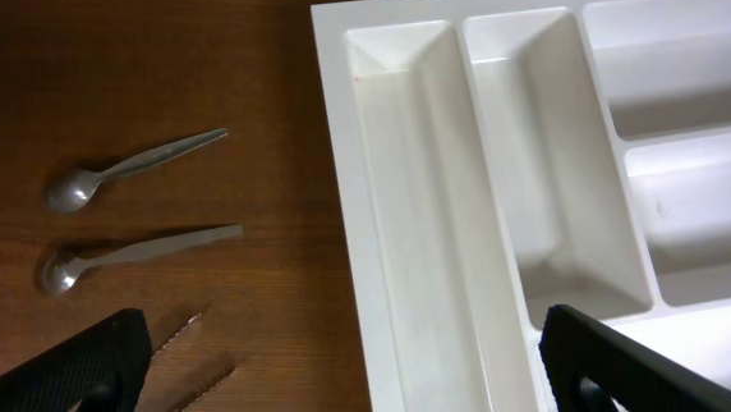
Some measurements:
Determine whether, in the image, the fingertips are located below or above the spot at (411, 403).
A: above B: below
A
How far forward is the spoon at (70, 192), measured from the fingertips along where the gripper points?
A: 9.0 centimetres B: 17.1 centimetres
B
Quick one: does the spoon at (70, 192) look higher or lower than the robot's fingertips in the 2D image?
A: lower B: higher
B
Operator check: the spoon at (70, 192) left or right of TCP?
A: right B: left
B
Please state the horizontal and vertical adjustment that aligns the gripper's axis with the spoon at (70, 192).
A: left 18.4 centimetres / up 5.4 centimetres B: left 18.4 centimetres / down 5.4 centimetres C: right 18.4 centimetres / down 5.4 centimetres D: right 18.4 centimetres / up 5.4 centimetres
B
